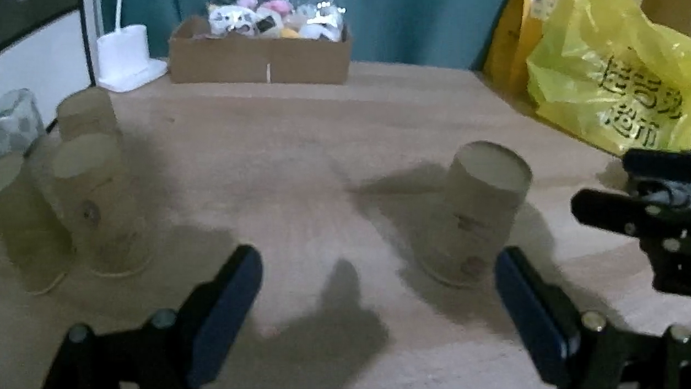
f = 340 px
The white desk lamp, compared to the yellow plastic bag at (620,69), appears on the left side in the image.
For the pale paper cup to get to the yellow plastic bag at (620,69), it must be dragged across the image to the right.
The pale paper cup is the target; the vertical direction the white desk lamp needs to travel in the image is down.
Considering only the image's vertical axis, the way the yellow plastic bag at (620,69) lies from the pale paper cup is up.
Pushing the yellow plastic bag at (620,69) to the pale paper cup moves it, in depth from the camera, closer
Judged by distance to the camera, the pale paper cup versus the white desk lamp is closer.
